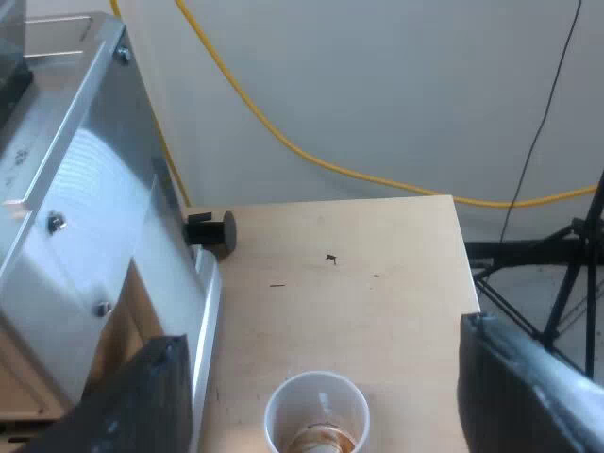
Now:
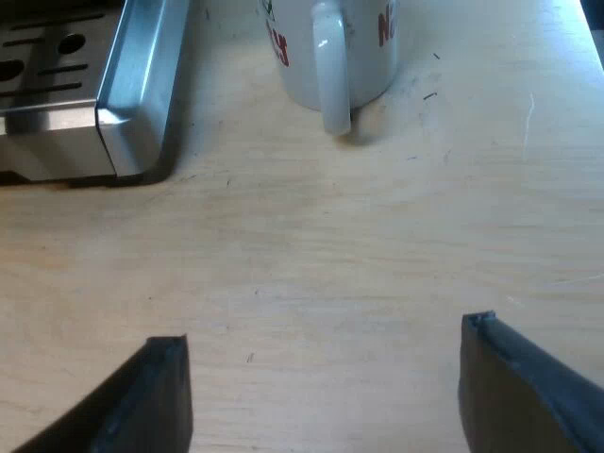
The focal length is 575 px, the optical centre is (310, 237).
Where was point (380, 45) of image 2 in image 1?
out of view
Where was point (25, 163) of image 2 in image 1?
out of view
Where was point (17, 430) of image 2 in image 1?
out of view
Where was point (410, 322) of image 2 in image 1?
out of view
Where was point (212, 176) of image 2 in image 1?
out of view
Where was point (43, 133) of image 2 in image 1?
out of view
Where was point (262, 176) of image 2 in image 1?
out of view
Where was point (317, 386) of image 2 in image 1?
out of view
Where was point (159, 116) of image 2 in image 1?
out of view
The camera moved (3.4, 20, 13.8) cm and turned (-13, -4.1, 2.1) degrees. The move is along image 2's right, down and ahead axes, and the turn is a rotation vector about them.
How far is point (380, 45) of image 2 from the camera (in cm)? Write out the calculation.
Match in image 1: out of view, so can't triangulate
Depth by eye ≈ 34.9 cm
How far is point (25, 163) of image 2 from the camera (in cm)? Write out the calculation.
Match in image 1: out of view, so can't triangulate
Depth by eye ≈ 35.5 cm
